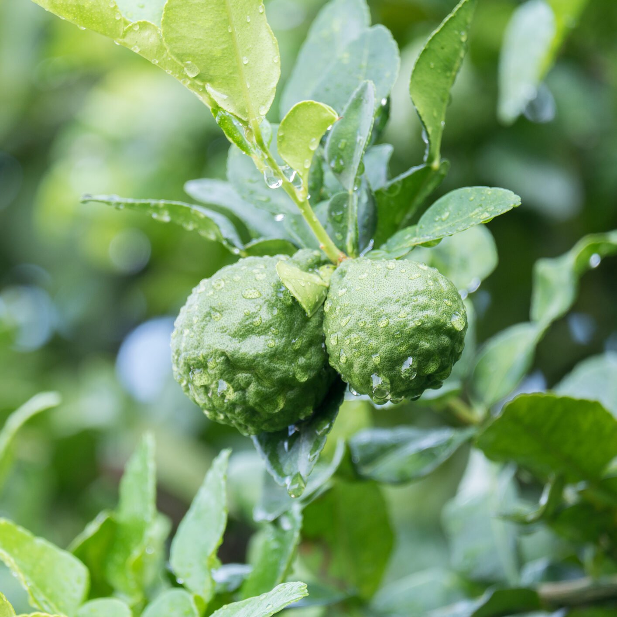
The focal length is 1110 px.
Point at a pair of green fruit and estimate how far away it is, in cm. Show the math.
Position in the image: (307, 353)
Endpoints: (174, 358), (465, 318)
Size in pixels = sqrt((465 - 174)**2 + (358 - 318)**2) = 294 px
Real size ~ 8.1 cm
Depth = focal length * real size / size in pixels = 1110 * 8.1 / 294 = 30.6 cm
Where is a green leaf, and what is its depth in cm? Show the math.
Position in the image: (179, 217)
Endpoints: (85, 195), (239, 237)
Size in pixels = sqrt((239 - 85)**2 + (237 - 195)**2) = 160 px
Real size ~ 4.9 cm
Depth = focal length * real size / size in pixels = 1110 * 4.9 / 160 = 34.0 cm
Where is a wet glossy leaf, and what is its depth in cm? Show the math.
Position in the image: (202, 531)
Endpoints: (189, 589), (224, 450)
Size in pixels = sqrt((224 - 189)**2 + (589 - 450)**2) = 143 px
Real size ~ 4.6 cm
Depth = focal length * real size / size in pixels = 1110 * 4.6 / 143 = 35.7 cm
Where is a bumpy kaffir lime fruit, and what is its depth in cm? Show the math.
Position in the image: (251, 347)
Endpoints: (235, 263), (266, 430)
Size in pixels = sqrt((266 - 235)**2 + (430 - 263)**2) = 170 px
Real size ~ 4.7 cm
Depth = focal length * real size / size in pixels = 1110 * 4.7 / 170 = 30.7 cm
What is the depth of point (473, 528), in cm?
46.0
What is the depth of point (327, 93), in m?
0.350
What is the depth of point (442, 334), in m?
0.300
